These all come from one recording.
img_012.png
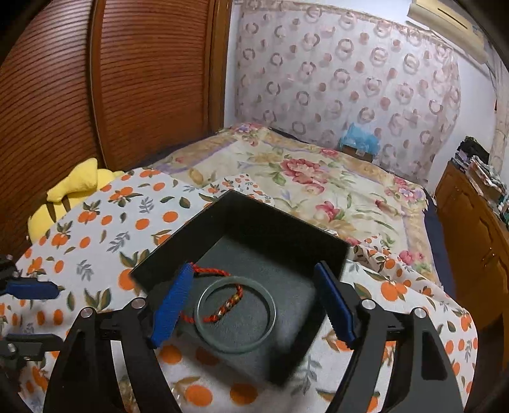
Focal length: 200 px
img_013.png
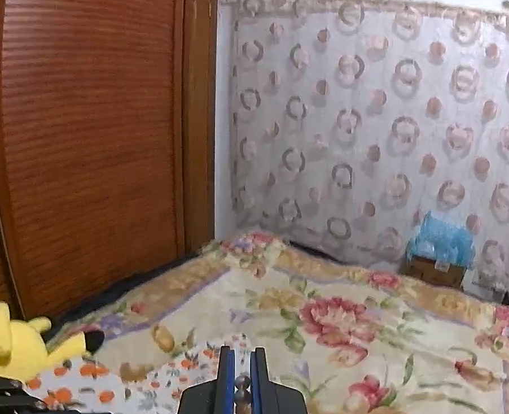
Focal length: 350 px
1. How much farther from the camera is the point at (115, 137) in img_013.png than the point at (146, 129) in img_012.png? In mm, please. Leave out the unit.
244
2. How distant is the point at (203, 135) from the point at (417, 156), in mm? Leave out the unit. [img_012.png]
1897
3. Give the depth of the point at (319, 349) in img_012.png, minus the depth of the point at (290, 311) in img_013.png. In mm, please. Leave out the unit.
-932
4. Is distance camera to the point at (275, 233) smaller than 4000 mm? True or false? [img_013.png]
True
